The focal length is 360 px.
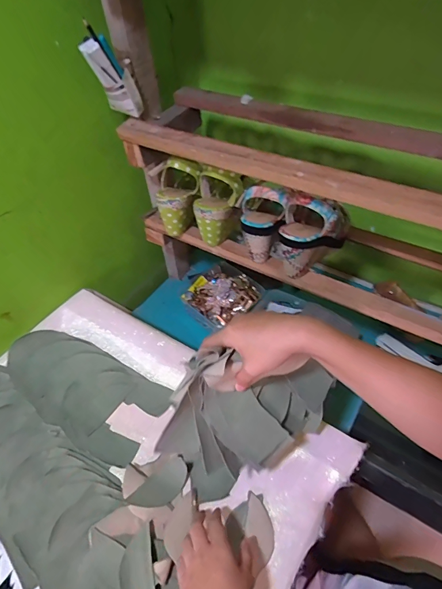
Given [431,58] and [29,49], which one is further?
[431,58]

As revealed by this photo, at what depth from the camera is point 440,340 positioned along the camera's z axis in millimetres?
550

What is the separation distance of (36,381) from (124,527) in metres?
0.300

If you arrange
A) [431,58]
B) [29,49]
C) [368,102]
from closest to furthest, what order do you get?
[29,49] < [368,102] < [431,58]

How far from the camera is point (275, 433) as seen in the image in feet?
1.519

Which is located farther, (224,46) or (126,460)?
(224,46)

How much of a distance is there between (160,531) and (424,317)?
1.615ft

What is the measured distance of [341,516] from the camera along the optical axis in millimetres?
1061

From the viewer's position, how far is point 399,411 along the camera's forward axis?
343 millimetres

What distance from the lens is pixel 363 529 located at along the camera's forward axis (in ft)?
3.449

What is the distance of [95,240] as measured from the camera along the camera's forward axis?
80.4 cm

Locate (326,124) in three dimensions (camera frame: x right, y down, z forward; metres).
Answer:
(0.172, -0.277, 0.594)

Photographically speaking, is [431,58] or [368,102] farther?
[431,58]

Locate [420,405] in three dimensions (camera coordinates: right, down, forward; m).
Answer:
(0.180, 0.100, 0.329)

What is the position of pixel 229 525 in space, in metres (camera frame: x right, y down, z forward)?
(0.011, 0.315, 0.496)

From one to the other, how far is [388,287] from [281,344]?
2.075ft

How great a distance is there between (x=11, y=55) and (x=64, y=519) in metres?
0.672

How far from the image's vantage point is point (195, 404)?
16.60 inches

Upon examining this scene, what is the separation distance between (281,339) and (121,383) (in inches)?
14.82

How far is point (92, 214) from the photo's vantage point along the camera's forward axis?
0.768m

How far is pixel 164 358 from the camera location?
671 mm

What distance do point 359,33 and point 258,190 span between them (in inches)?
23.51

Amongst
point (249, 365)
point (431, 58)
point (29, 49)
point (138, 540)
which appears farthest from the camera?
point (431, 58)
